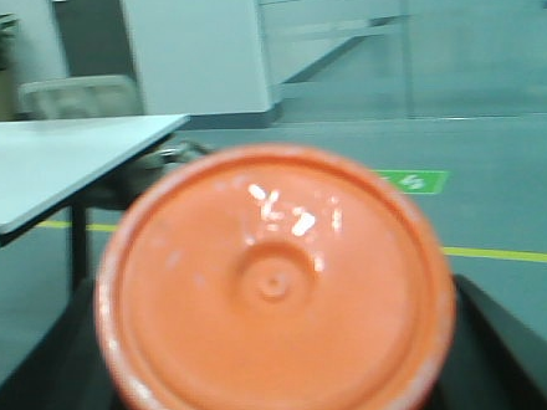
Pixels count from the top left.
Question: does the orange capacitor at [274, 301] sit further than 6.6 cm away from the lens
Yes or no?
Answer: Yes

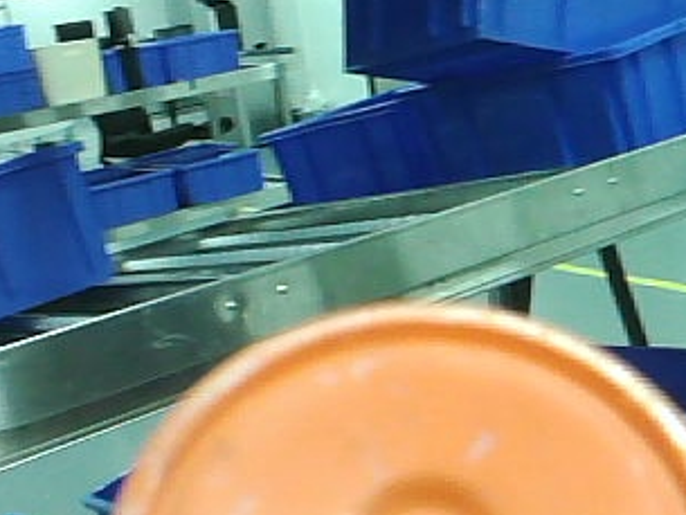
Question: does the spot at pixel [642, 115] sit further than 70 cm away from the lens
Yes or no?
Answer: Yes

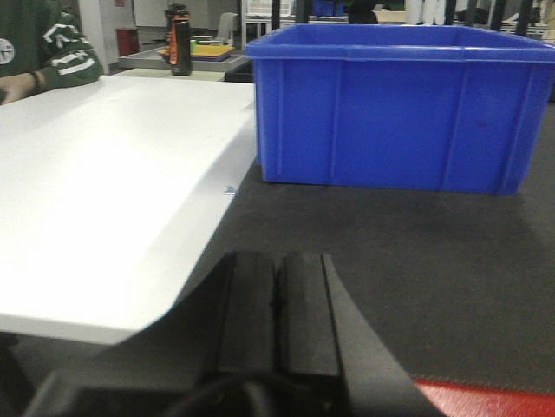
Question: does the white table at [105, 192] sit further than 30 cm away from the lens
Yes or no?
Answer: Yes

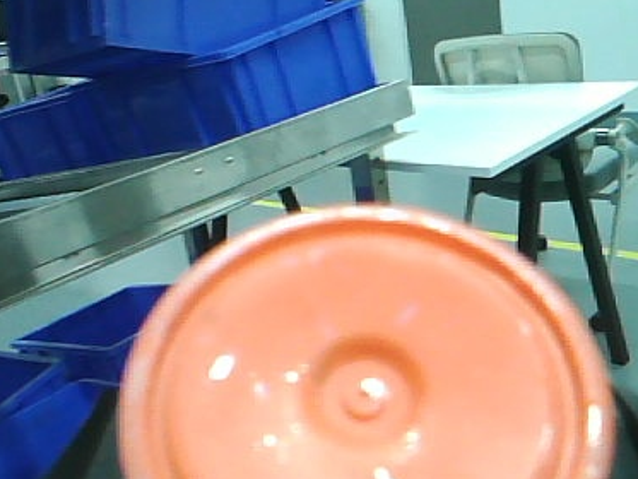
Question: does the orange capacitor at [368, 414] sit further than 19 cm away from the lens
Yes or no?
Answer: No

